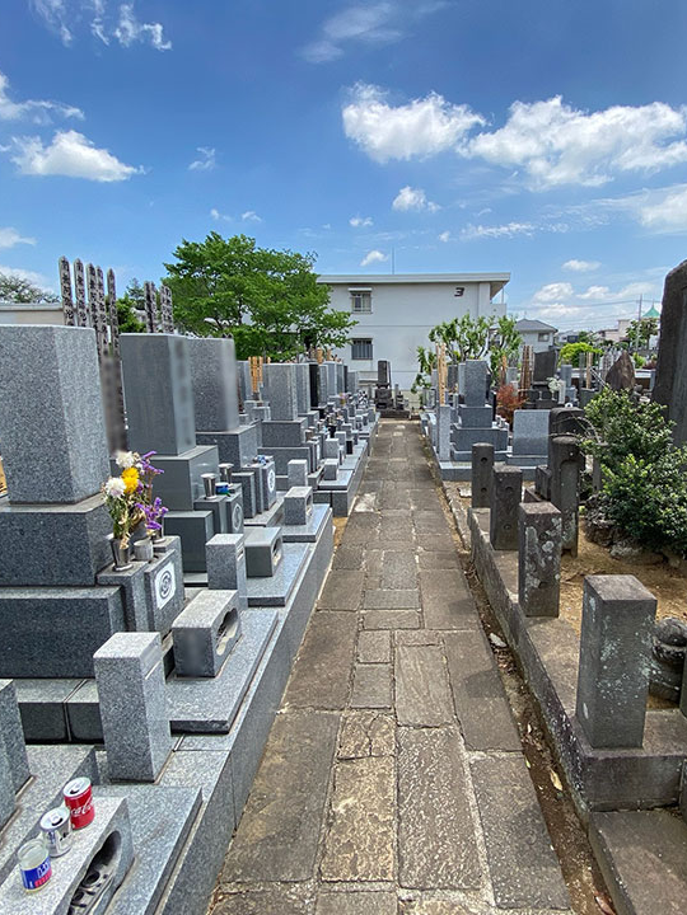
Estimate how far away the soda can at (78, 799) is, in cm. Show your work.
Endpoints: (75, 777), (81, 829)
True size ≈ 16.1 cm
Size in the image = √((81 − 75)² + (829 − 777)²) = 52 px
Focal length ≈ 540 px
Distance from the camera = focal length × true size / size in the image = 540 × 16.1 / 52 = 167.2 cm
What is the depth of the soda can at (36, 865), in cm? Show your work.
Endpoints: (29, 841), (40, 890)
True size ≈ 14.2 cm
Size in the image = √((40 − 29)² + (890 − 841)²) = 50 px
Distance from the camera = focal length × true size / size in the image = 540 × 14.2 / 50 = 153.4 cm
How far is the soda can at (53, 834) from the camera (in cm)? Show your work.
Endpoints: (53, 808), (60, 856)
True size ≈ 14.5 cm
Size in the image = √((60 − 53)² + (856 − 808)²) = 49 px
Distance from the camera = focal length × true size / size in the image = 540 × 14.5 / 49 = 159.8 cm
